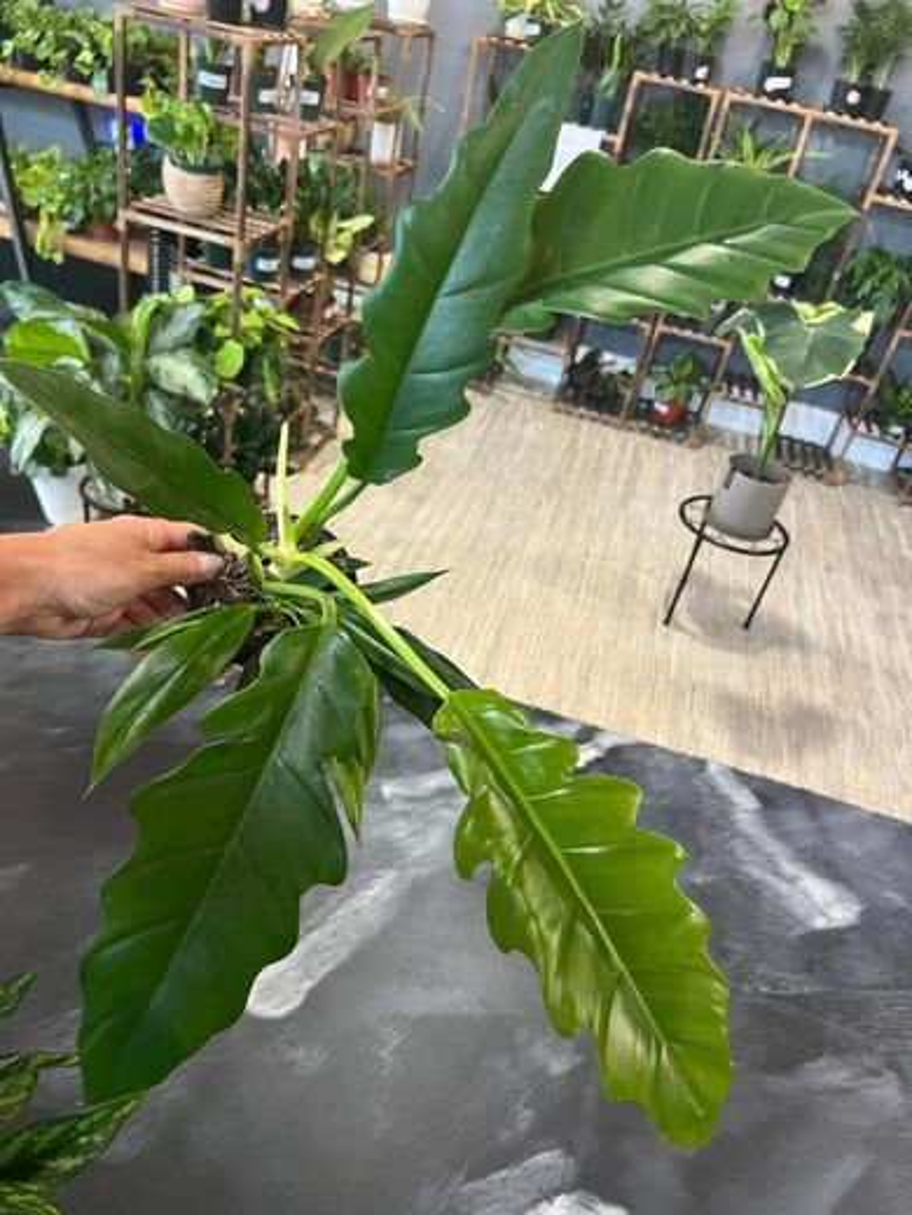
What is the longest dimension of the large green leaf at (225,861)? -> 0.38 meters
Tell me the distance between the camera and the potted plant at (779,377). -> 2.05 meters
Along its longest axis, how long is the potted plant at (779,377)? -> 0.38 meters
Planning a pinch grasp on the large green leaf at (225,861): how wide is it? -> 0.14 meters
